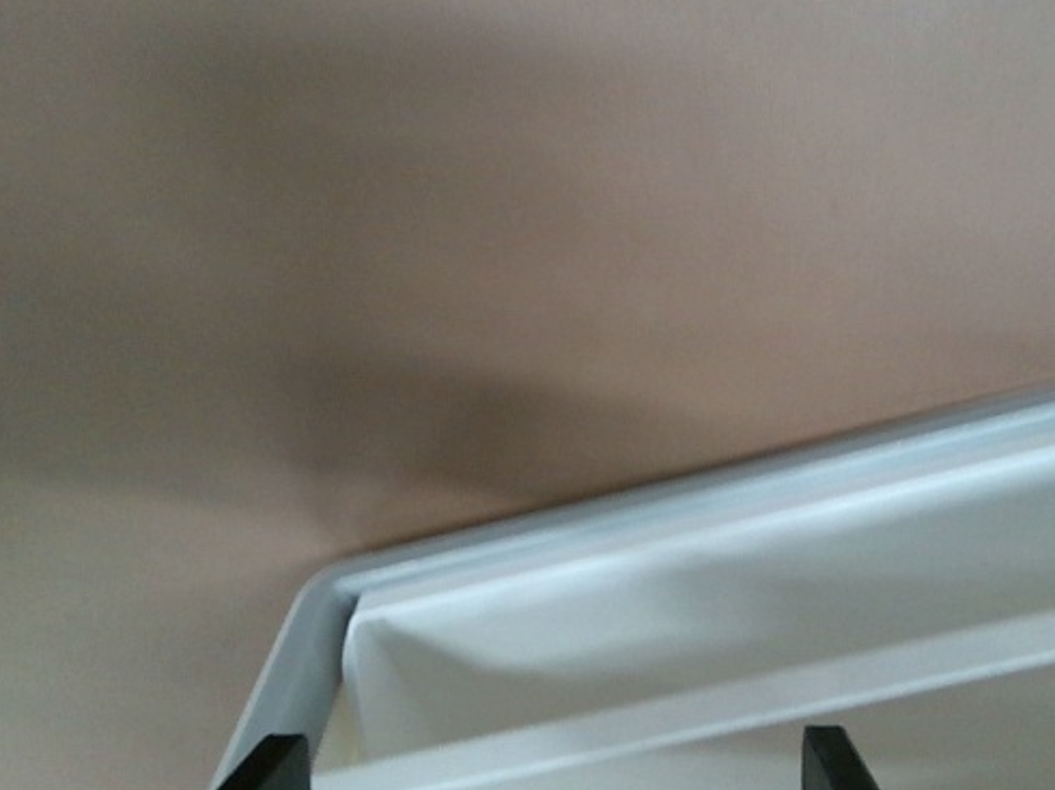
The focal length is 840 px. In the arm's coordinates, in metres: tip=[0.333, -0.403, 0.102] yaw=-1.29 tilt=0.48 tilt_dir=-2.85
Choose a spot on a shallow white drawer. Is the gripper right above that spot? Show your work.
Shallow white drawer: at (823, 618)
Where the gripper would land: (574, 448)
Gap right in the image ≈ 0.074 m
Gap up in the image ≈ -0.043 m
Image right, in the arm's axes = (cos(yaw), sin(yaw)) = (cos(-1.29), sin(-1.29)) = (0.277, -0.961)
Image up, in the arm's axes = (-sin(yaw), cos(yaw)) = (0.961, 0.277)
Move = gap right * image right + gap up * image up = 0.074 * (0.277, -0.961) + (-0.043) * (0.961, 0.277) = (-0.021, -0.083) m
Goal = tip + move = (0.333, -0.403) + (-0.021, -0.083) = (0.312, -0.486) m
Distance to move = sqrt((-0.021)^2 + (-0.083)^2) = 0.086 m
Lined up (within 0.02 m)? 0.086 >= 0.02, so no
